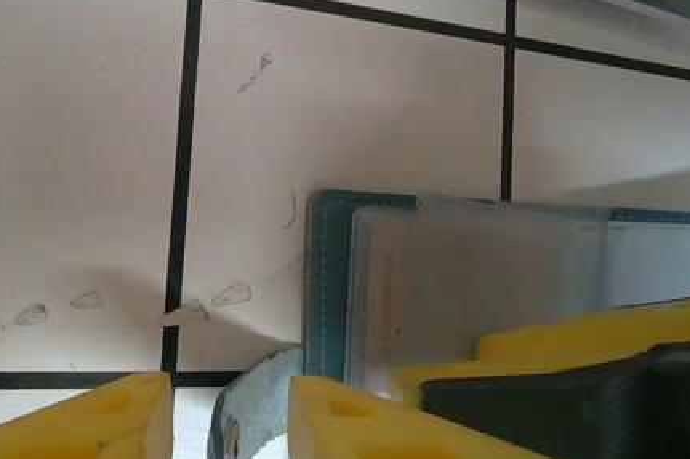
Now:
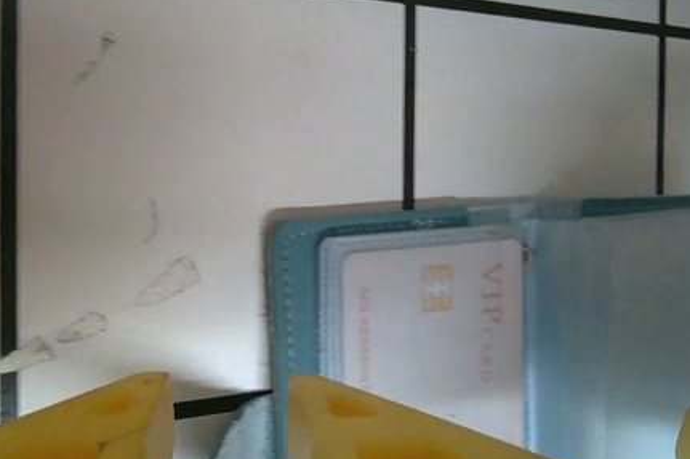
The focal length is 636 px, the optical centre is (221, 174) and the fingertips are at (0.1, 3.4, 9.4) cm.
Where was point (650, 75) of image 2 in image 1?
out of view
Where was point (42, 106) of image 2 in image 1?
[212, 110]
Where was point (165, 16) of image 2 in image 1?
[312, 44]
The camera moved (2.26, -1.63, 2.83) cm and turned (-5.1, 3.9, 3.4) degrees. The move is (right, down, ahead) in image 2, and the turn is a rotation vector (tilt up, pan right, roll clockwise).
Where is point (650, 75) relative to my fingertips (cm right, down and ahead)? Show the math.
Match in image 1: out of view, so can't triangulate
Depth by eye ≈ 20.0 cm
Right of the camera ≈ 13.7 cm
Down from the camera ≈ -3.2 cm
Offset = (right, down, depth) - fingertips = (13.7, -3.2, 20.0) - (0.1, 3.4, 9.4) = (13.6, -6.6, 10.6) cm
Between the fingers? no
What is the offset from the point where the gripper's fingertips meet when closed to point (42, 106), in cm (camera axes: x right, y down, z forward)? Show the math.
Match in image 1: (212, 110)
Lens distortion: small
With the camera's turn undone = (212, 110) rotated by (5.1, -3.9, -3.4) degrees = (163, 54)
Disparity in x = 163 - 42 = 121 px
Pixels from centre = 163 - 221 = -58 px
Depth = (focal length · move right - pixels from centre · move ahead) / disparity = (636 · 2.26 - (-58) · 2.83) / 121 = (1437.36 - (-164.14)) / 121 = 1601.5 / 121 = 13.2 cm
Right of the camera = (x - centre x) · depth / focal length = (42 - 221) · 13.2 / 636 = -3.7 cm
Down from the camera = (y - centre y) · depth / focal length = (106 - 174) · 13.2 / 636 = -1.4 cm
Offset = (right, down, depth) - fingertips = (-3.7, -1.4, 13.2) - (0.1, 3.4, 9.4) = (-3.8, -4.8, 3.8) cm
Between the fingers? no
